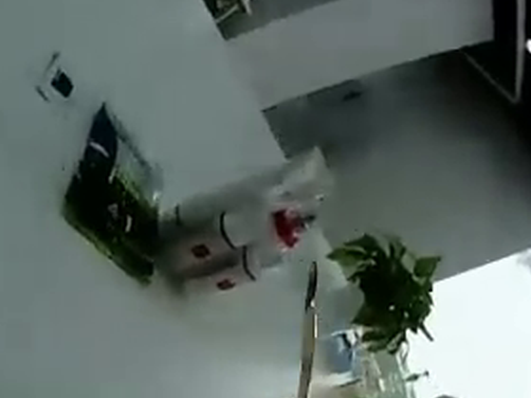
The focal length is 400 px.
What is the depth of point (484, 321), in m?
2.369
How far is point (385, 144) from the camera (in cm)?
329.4
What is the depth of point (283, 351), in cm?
67.7
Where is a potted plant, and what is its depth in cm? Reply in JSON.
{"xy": [393, 277], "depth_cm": 116.0}
